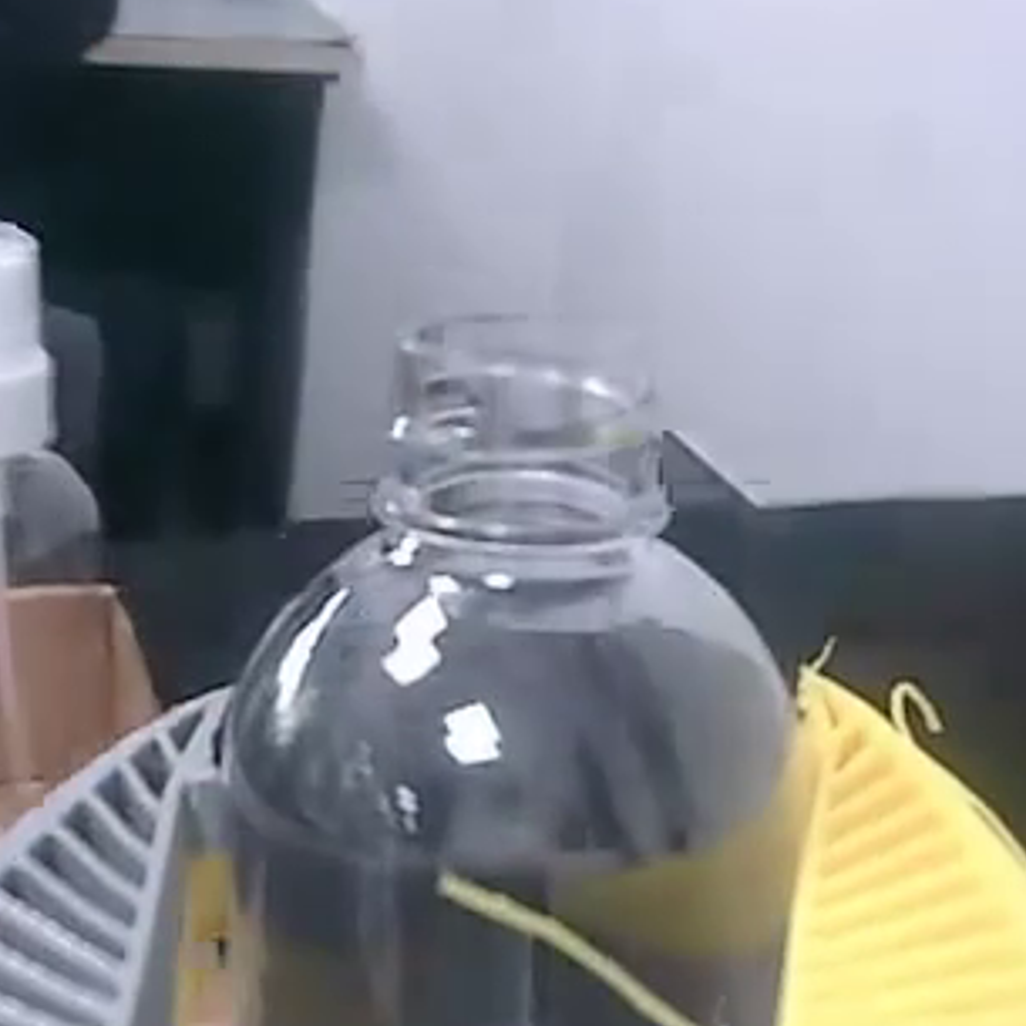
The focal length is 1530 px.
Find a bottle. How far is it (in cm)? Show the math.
Pixel: (519, 704)
Edges: (230, 805), (802, 805)
Size in the image = 802 - 230 = 572 px
True size ~ 4.1 cm
Depth = focal length * true size / size in the image = 1530 * 4.1 / 572 = 11.0 cm
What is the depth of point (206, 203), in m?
1.480
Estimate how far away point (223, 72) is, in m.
1.445
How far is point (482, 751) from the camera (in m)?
0.104
